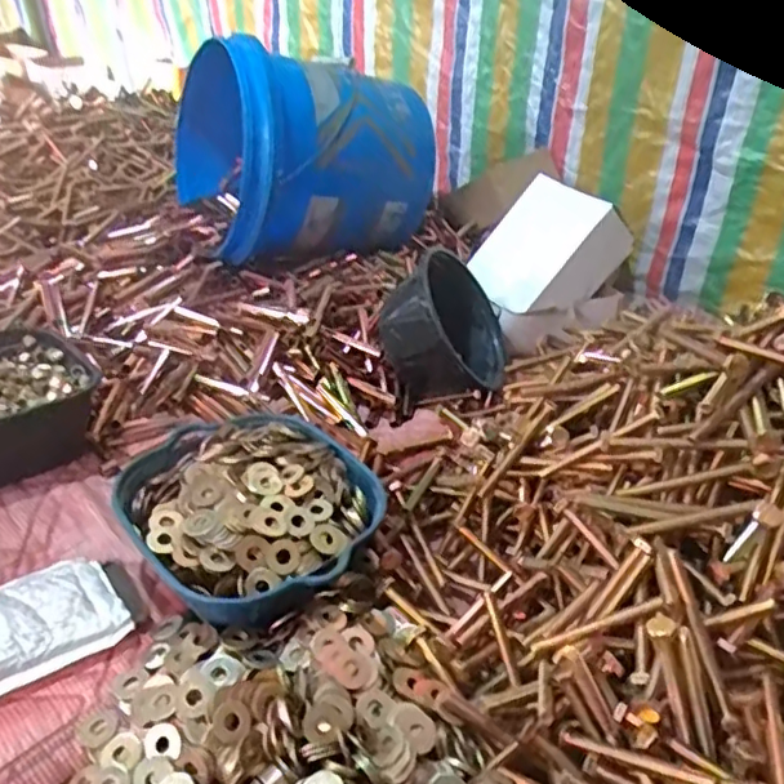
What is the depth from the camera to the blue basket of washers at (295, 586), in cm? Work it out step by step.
Opposite edges: (158, 578), (339, 442)
Real span parallel to the image plane ≈ 18.1 cm
Span in pixels = √((339 − 158)² + (578 − 442)²) = 226 px
Focal length ≈ 740 px
Distance = focal length × real span / span in pixels = 740 × 18.1 / 226 = 59.3 cm
